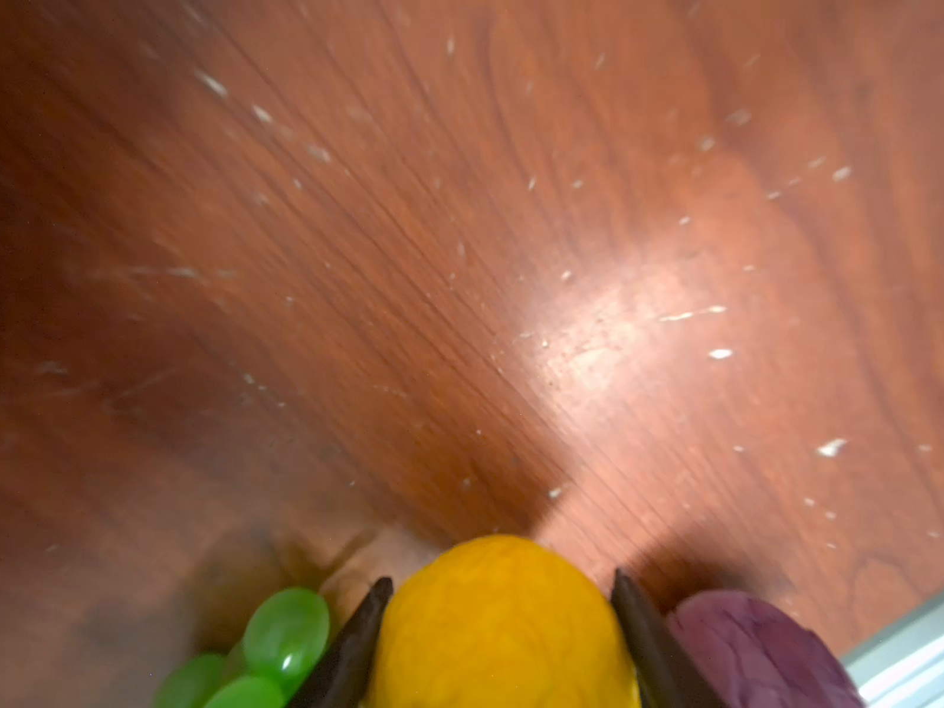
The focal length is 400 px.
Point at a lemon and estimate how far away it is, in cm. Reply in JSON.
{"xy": [501, 630], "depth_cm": 6.7}
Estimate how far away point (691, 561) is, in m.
0.13
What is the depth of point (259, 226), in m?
0.08
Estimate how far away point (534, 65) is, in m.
0.07
